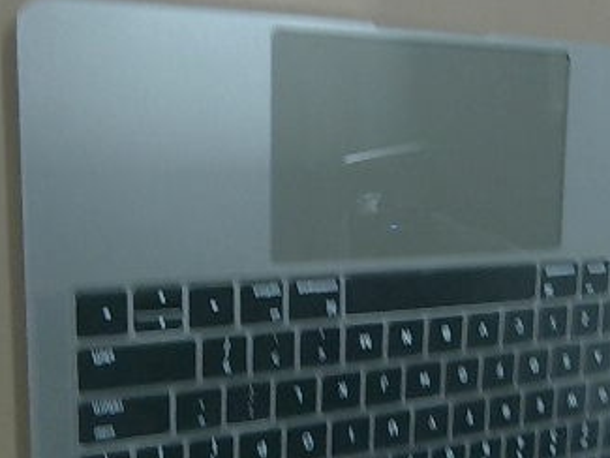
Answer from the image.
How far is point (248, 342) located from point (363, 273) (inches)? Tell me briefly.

2.1 in or so.

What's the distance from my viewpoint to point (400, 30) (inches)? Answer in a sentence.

That's 13.2 in.

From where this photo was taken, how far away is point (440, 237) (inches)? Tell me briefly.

Estimated at 13.8 in.

